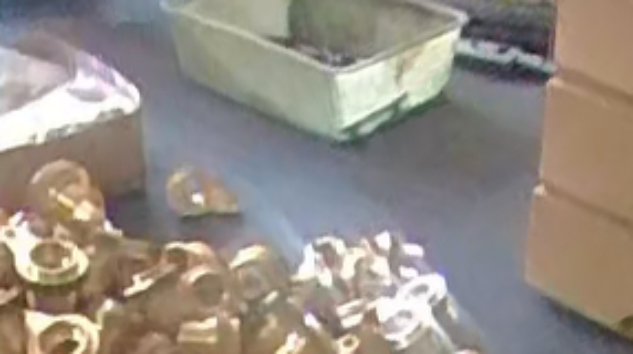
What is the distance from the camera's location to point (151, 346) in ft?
1.998

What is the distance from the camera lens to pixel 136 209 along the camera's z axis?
87.8cm

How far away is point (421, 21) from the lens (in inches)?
41.71

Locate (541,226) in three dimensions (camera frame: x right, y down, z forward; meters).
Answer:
(0.126, 0.028, 0.748)

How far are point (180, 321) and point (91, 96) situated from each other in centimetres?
33.8

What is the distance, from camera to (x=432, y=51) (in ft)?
3.328

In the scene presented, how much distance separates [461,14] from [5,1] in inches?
15.65

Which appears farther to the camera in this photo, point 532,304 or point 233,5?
point 233,5

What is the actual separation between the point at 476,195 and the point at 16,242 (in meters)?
0.391

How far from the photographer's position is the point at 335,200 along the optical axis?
3.056 feet

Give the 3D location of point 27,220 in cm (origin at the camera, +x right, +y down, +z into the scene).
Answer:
(-13.7, 2.1, 63.3)

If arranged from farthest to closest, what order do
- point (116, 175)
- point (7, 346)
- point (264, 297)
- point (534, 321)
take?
point (116, 175)
point (534, 321)
point (264, 297)
point (7, 346)

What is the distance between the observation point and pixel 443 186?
3.077 feet

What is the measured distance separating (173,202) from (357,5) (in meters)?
0.415

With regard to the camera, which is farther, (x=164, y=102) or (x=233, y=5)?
(x=233, y=5)

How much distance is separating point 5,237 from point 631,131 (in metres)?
0.316

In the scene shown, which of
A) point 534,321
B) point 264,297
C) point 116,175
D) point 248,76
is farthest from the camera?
point 248,76

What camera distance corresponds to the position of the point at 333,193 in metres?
0.937

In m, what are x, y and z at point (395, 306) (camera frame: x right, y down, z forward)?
(0.042, 0.069, 0.711)

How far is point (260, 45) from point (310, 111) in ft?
0.233

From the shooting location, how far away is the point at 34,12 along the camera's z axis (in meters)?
1.218

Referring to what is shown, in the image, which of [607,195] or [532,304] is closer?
[607,195]

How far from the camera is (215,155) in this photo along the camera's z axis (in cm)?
92.4
